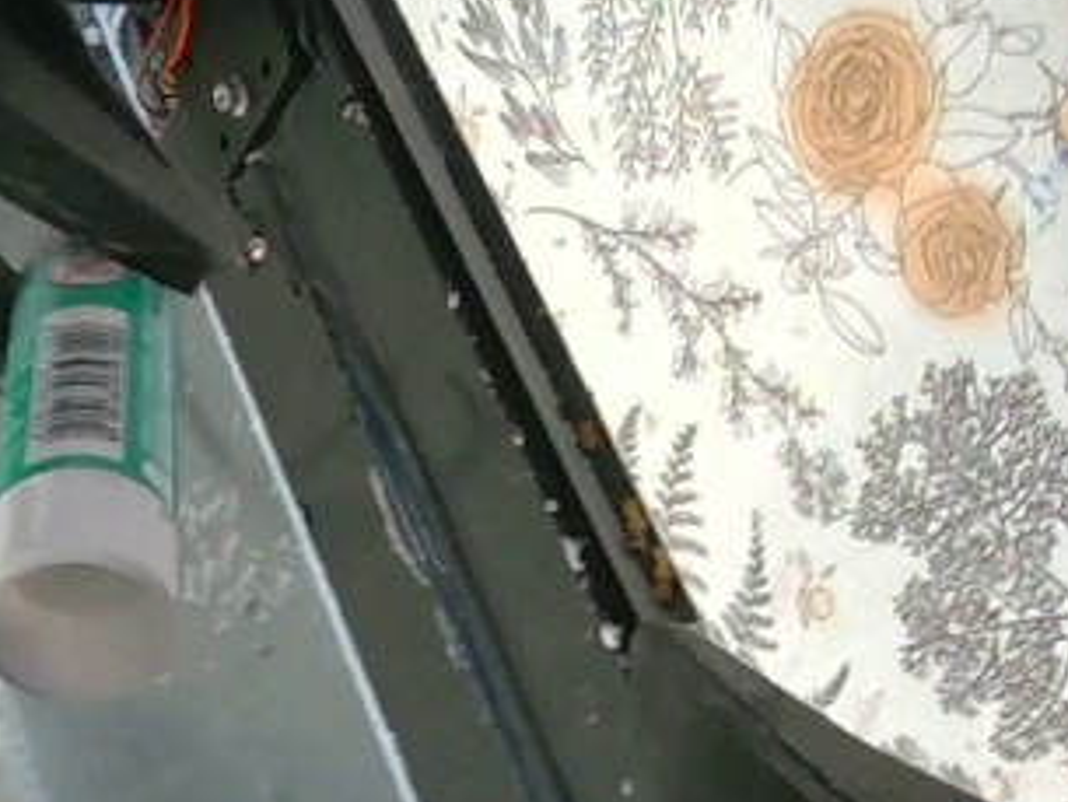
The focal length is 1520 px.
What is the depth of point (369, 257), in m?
0.50
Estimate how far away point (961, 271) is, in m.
0.32
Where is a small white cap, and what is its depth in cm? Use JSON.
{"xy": [71, 621], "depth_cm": 14.0}
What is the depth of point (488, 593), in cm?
47.2
